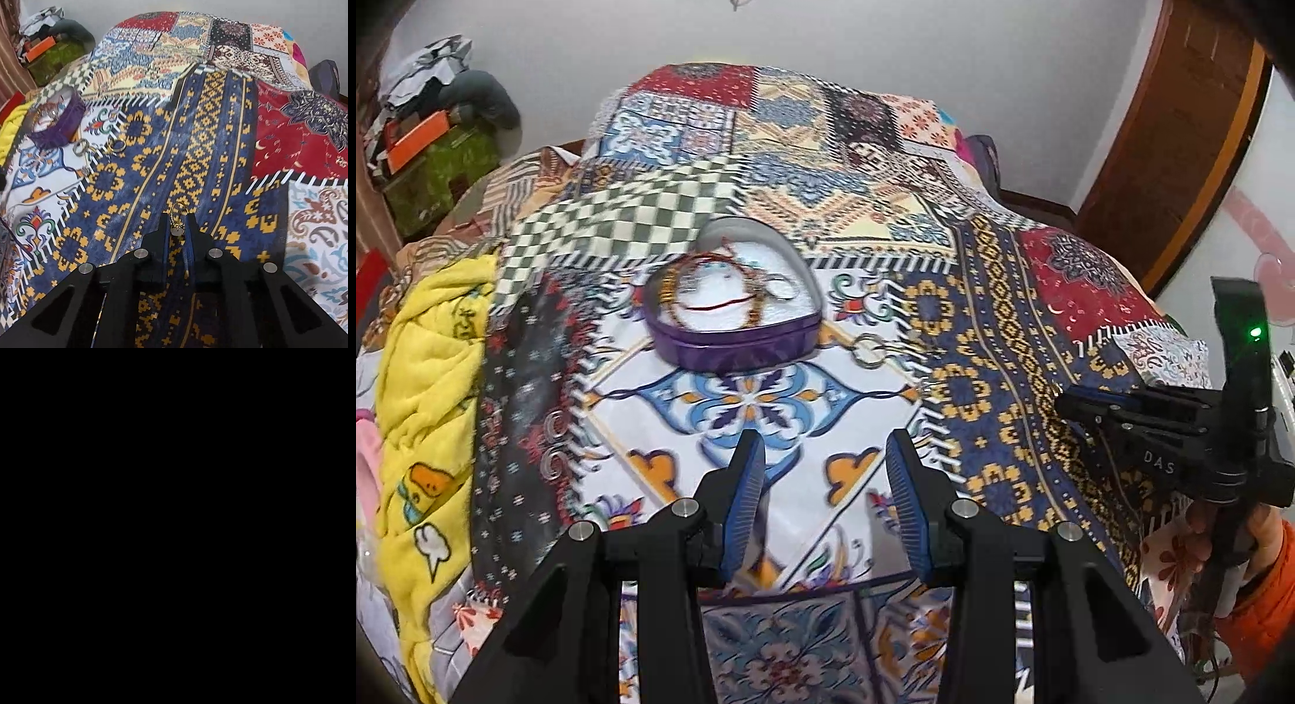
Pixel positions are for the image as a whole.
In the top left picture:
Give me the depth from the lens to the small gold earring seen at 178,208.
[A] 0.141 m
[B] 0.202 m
A
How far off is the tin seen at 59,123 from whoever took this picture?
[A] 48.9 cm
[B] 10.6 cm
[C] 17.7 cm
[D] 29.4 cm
C
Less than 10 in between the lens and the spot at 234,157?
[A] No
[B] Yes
B
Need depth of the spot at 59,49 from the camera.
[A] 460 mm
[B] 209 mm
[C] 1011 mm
C
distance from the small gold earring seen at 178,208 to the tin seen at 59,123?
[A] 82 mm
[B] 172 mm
B
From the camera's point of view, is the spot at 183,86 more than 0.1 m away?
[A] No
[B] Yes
B
